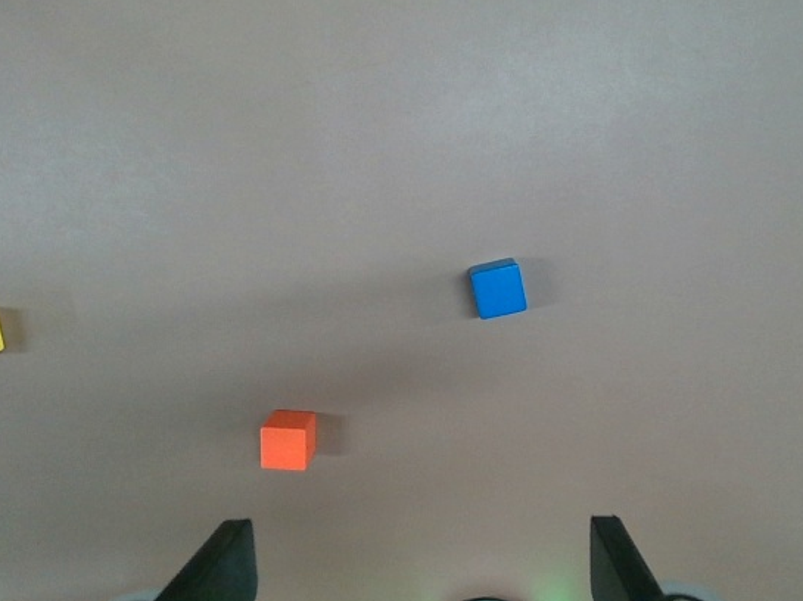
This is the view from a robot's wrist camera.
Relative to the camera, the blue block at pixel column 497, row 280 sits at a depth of 57.7 cm.
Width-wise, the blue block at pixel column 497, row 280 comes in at 4.9 cm.
